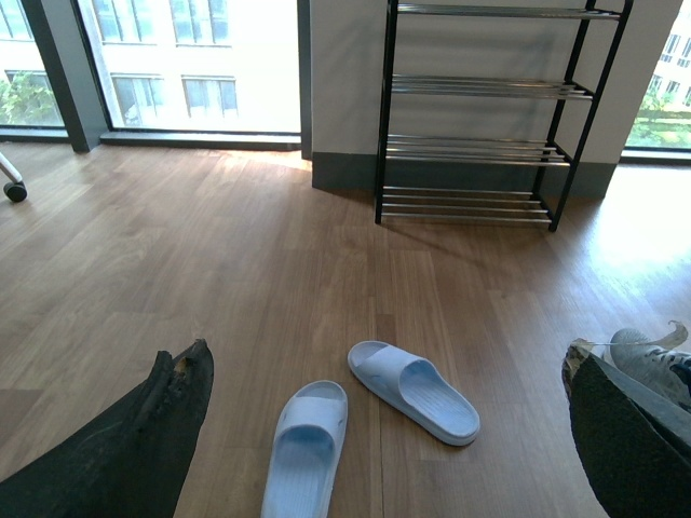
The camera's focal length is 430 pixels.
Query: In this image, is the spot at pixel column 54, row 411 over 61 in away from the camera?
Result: nope
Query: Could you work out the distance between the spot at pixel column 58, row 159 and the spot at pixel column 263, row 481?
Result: 160.8 cm
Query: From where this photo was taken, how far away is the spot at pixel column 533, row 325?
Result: 84.7 cm
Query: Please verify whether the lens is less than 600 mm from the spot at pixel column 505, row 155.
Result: nope
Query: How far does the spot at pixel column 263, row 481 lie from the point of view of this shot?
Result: 59.4 cm
